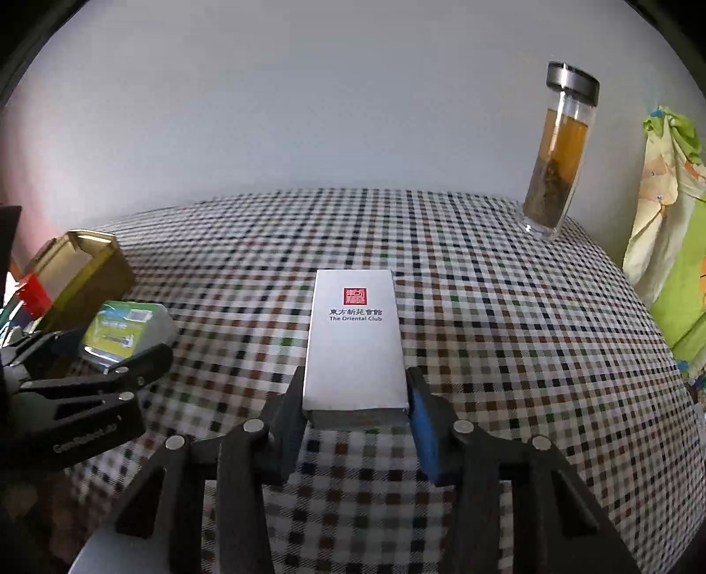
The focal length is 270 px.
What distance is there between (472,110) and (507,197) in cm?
13.9

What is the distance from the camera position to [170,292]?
19.3 cm

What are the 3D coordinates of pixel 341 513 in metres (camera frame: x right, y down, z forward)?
(-0.007, 0.095, 0.094)

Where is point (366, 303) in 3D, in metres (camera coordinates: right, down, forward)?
(0.004, 0.001, 0.123)

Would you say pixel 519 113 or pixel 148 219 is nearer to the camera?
pixel 519 113

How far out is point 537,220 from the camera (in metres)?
0.260

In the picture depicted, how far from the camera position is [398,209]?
0.287 metres

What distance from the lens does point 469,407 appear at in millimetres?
132

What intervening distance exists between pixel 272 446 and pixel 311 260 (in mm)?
169

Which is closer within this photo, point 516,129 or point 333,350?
point 333,350

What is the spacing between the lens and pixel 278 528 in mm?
87

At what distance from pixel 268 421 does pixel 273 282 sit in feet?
0.453

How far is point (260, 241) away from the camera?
24.2 centimetres

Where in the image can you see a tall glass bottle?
(559, 155)

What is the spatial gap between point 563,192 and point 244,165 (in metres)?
0.401

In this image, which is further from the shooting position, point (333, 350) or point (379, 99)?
point (379, 99)

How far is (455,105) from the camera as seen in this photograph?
9.83 inches

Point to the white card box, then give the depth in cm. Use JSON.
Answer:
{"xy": [356, 344], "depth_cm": 10.9}

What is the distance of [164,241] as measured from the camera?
25.4 centimetres
